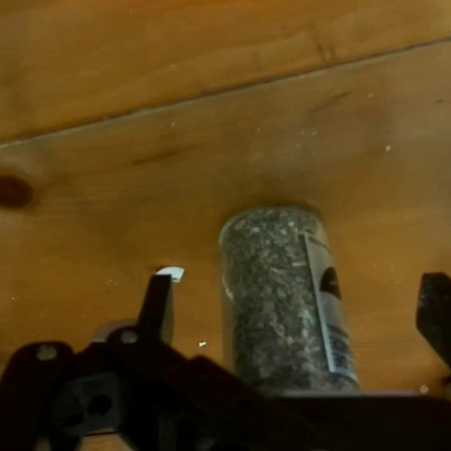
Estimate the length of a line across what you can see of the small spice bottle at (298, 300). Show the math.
Physical size ≈ 4.1 cm
Endpoints: (224, 315), (339, 292)
Size in pixels = √((339 − 224)² + (315 − 292)²) = 117 px
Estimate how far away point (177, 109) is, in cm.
13.8
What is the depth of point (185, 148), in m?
0.151
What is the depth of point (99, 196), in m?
0.168
